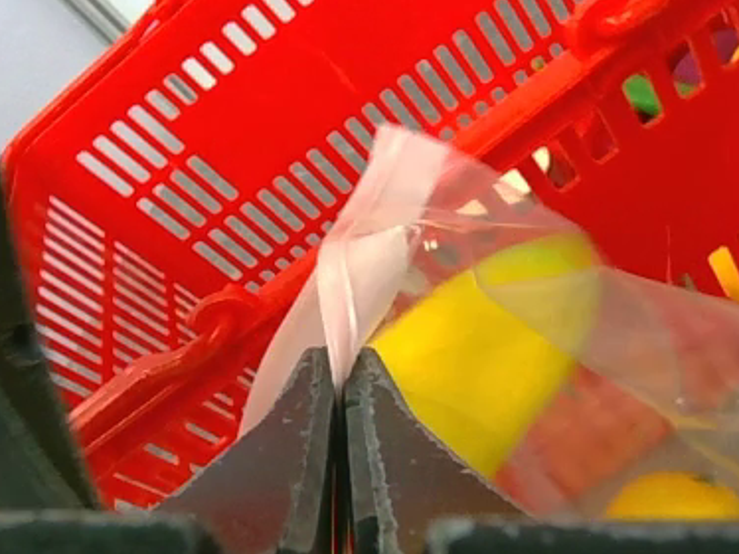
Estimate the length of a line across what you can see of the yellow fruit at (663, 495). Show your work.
Physical size ≈ 3.6 cm
Edge pixels: (617, 495), (738, 495)
Size in pixels = 738 - 617 = 121 px
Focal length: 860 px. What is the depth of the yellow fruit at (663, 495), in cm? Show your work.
Distance = focal length * physical size / size in pixels = 860 * 3.6 / 121 = 25.6 cm
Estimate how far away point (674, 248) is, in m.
0.321
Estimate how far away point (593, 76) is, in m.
0.246
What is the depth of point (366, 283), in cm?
14.0
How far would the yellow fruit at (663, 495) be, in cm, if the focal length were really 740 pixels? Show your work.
Distance = focal length * physical size / size in pixels = 740 * 3.6 / 121 = 22.0 cm
